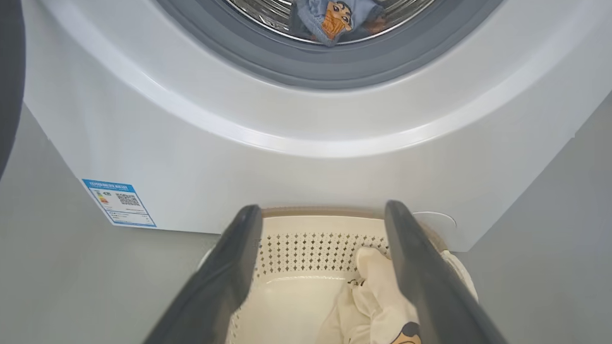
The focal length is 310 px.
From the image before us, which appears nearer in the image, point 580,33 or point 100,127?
point 580,33

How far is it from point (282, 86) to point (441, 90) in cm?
16.2

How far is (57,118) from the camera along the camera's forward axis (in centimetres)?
33.6

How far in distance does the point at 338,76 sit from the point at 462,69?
120mm

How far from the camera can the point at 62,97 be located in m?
0.313

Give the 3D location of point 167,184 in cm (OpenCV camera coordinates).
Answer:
(-17.8, 1.6, 41.3)

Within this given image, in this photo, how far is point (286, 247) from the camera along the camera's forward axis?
1.441ft

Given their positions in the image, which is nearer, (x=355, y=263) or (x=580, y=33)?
(x=580, y=33)

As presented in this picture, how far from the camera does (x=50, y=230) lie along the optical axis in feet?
1.677

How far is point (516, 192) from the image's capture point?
0.381 meters

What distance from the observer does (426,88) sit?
299 millimetres

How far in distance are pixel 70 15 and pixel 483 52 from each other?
363 mm

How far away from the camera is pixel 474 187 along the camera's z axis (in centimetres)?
37.9

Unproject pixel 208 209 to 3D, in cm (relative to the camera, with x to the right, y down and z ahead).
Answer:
(-13.6, 5.3, 44.8)

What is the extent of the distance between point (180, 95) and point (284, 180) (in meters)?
0.151

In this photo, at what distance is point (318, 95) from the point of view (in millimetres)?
318

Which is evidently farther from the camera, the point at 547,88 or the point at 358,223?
the point at 358,223
